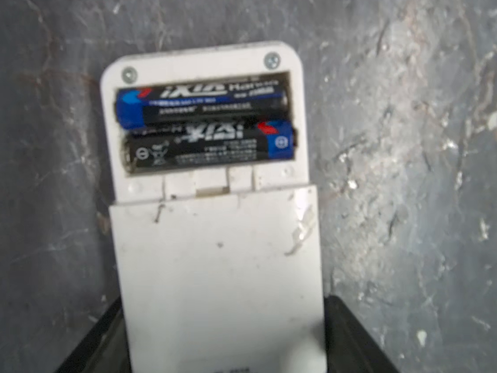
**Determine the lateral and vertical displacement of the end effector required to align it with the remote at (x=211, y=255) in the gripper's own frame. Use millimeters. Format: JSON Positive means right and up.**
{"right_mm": -4, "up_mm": 28}

